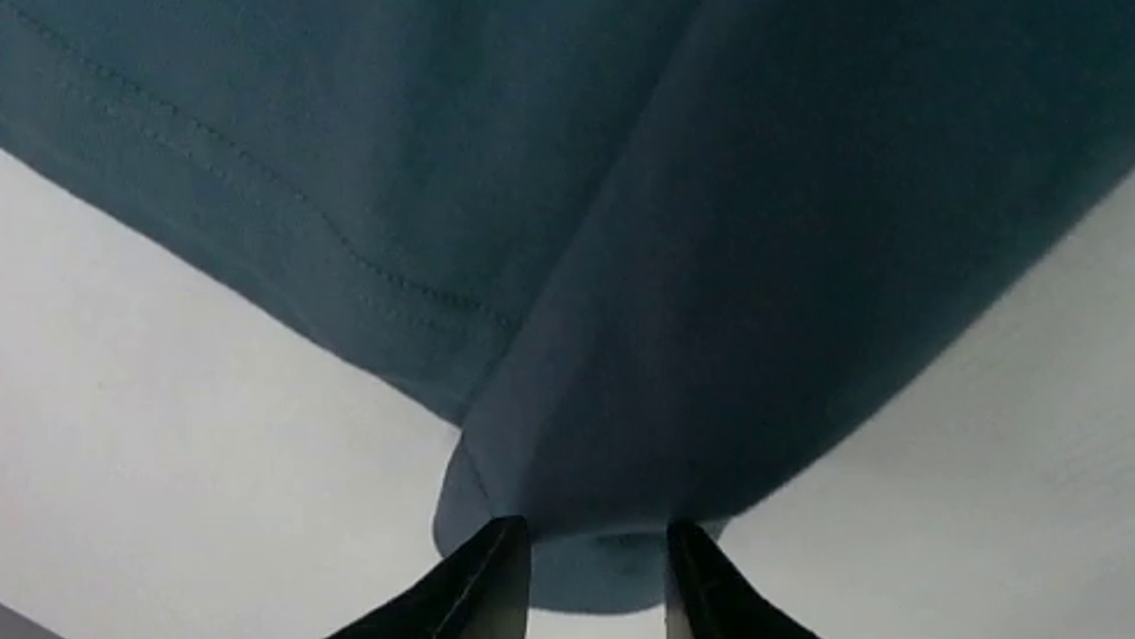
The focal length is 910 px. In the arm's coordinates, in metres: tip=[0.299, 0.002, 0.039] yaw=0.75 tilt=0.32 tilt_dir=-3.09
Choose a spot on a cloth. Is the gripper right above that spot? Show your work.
Cloth: at (646, 164)
Where the gripper would land: (616, 489)
Error right in the image ≈ 0.002 m
Error up in the image ≈ 0.055 m
Image right, in the arm's axes = (cos(yaw), sin(yaw)) = (cos(0.75), sin(0.75)) = (0.732, 0.682)
Image up, in the arm's axes = (-sin(yaw), cos(yaw)) = (-0.682, 0.732)
Move = error right · image right + error up · image up = 0.002 · (0.732, 0.682) + 0.055 · (-0.682, 0.732) = (-0.036, 0.042) m
Target = tip + move = (0.299, 0.002) + (-0.036, 0.042) = (0.263, 0.044) m
Distance to move = √((-0.036)² + 0.042²) = 0.055 m
Lined up (within 0.02 m)? 0.055 ≥ 0.02, so no
